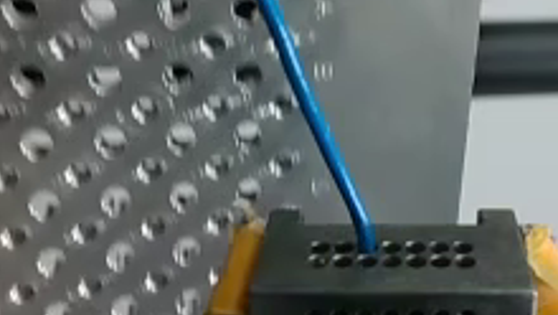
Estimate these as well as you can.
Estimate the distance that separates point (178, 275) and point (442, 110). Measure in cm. 10.0 centimetres or so.
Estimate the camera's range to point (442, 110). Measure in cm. Somewhere near 24.1 centimetres.
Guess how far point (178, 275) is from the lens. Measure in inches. It's roughly 10.0 inches from the lens.
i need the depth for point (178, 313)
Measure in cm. 26.0 centimetres.
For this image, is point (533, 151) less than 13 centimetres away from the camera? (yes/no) No.
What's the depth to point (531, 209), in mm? 318 millimetres from the camera.
